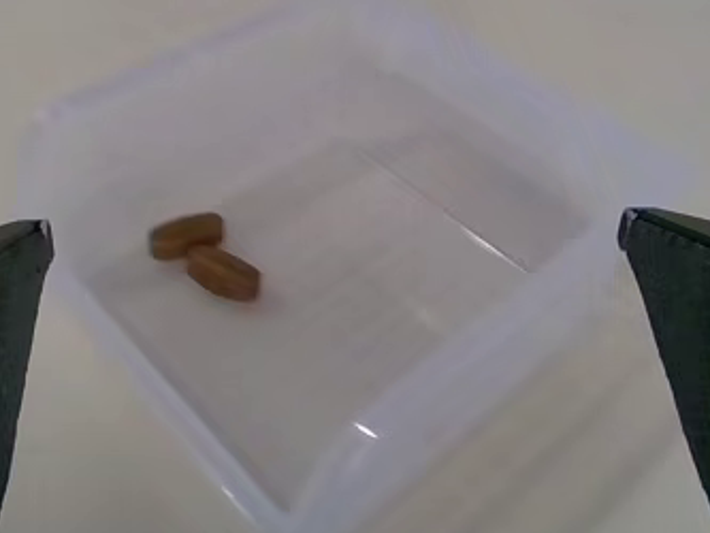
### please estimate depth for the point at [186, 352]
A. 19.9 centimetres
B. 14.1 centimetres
A

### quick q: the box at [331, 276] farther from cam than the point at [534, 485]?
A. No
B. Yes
B

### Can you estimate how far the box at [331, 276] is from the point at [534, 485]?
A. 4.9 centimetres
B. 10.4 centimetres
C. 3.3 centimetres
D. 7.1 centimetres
D

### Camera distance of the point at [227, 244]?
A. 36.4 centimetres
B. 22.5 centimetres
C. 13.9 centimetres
B

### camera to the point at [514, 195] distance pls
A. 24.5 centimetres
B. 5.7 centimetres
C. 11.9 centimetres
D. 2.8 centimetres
A

